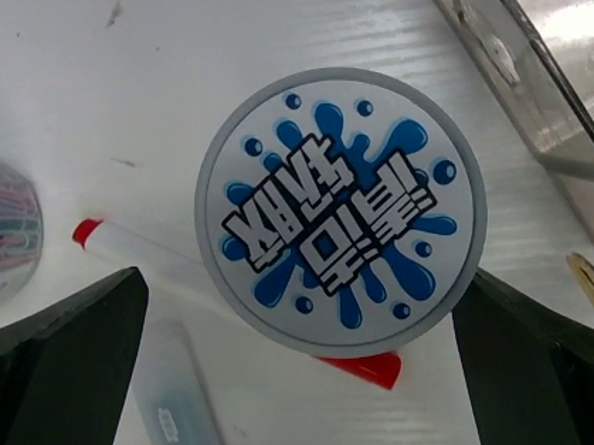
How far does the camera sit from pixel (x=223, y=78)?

It's 191 millimetres away.

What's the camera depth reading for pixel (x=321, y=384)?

The depth is 202 millimetres.

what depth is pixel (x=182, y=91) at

194 millimetres or so.

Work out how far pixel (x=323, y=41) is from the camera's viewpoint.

Roughly 184 millimetres from the viewpoint.

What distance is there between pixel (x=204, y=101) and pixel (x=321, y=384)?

approx 108 millimetres

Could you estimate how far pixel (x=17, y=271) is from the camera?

Approximately 203 millimetres.

